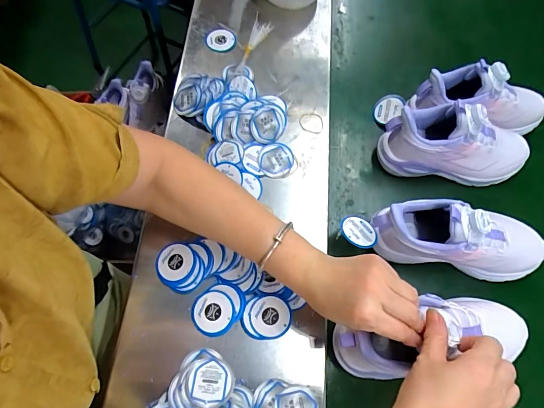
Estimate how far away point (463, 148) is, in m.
0.452
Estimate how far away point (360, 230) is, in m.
0.459
